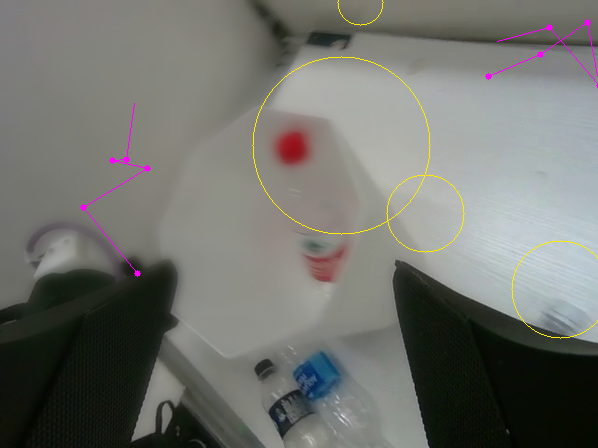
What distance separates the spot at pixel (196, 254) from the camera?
39.3 centimeters or so.
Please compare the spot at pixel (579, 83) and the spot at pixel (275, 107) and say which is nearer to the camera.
The spot at pixel (579, 83) is closest.
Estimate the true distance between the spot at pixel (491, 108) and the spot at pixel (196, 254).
Just about 45.0 centimeters.
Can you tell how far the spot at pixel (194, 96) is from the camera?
72.2 centimeters or so.
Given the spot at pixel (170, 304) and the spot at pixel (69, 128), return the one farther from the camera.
My answer is the spot at pixel (69, 128).
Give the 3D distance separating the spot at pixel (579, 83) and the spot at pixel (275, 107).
Estimated: 50.3 centimeters.
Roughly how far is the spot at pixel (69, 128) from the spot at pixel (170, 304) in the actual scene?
My estimate is 57.1 centimeters.
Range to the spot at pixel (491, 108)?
Depth: 51.6 centimeters.
